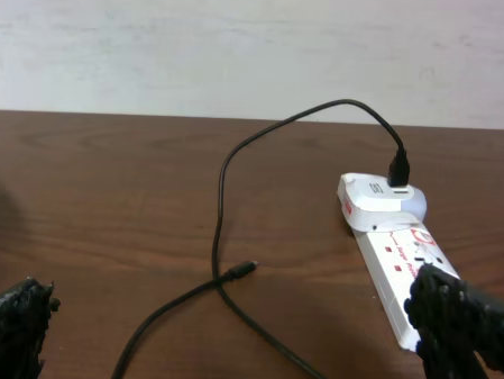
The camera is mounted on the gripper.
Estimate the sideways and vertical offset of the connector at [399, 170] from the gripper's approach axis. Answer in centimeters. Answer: right by 16.2; down by 6.1
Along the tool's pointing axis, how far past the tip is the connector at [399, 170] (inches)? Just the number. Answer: 9.0
